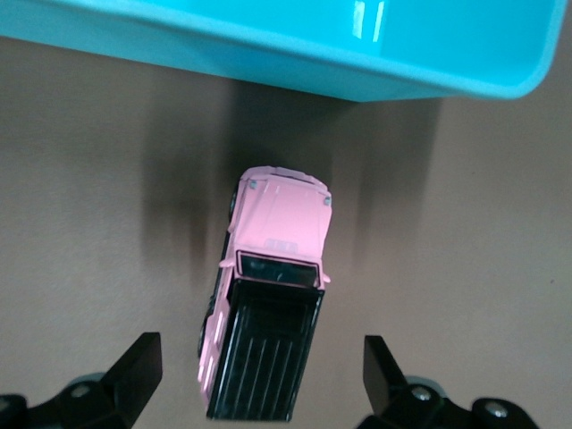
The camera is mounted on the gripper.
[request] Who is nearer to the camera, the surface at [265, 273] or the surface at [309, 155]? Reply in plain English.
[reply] Weighing the surface at [265, 273] against the surface at [309, 155] for camera distance, the nearer is the surface at [265, 273].
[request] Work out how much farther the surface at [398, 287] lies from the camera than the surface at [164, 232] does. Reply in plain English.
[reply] The camera's distance to the surface at [398, 287] is greater than its distance to the surface at [164, 232] by 3.8 cm.
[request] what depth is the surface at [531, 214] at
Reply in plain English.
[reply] The estimated depth of the surface at [531, 214] from the camera is 22.7 cm.
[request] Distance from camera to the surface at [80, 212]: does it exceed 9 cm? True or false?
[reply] true
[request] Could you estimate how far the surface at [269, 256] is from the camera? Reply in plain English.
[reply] The depth of the surface at [269, 256] is 14.7 cm.
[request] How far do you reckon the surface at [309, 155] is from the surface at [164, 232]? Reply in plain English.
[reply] The actual distance between the surface at [309, 155] and the surface at [164, 232] is close to 8.6 cm.
